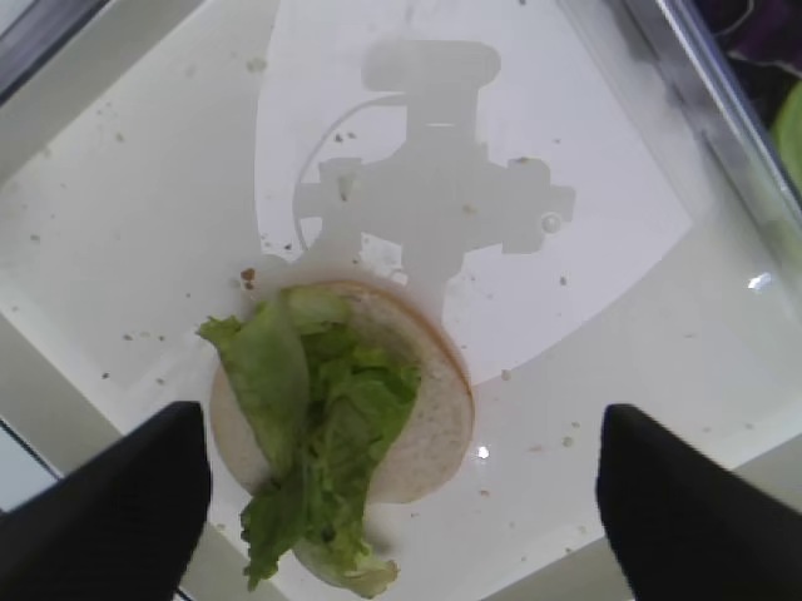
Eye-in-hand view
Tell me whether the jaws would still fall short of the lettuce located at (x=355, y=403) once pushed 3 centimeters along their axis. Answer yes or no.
yes
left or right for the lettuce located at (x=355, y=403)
left
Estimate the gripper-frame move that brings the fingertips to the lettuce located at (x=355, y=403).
left by 1.5 centimeters, down by 3.0 centimeters and forward by 6.3 centimeters
